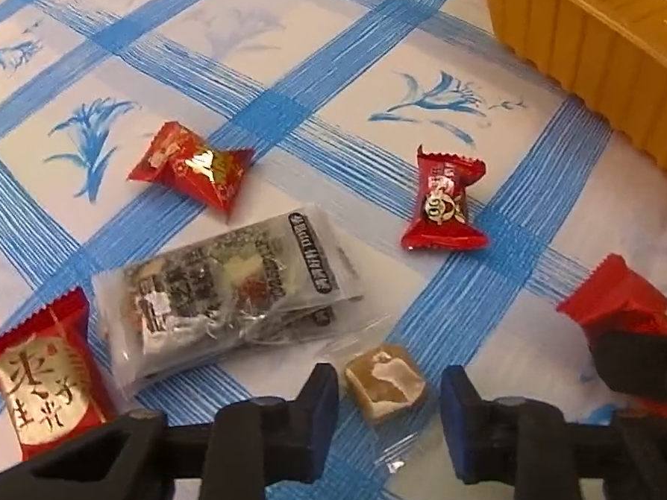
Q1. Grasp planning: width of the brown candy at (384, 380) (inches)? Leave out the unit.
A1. 0.8

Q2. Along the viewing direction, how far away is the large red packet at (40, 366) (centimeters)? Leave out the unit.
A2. 14.0

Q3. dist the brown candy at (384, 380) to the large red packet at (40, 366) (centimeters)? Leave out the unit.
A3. 10.6

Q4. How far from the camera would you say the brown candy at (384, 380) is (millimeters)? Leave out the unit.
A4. 163

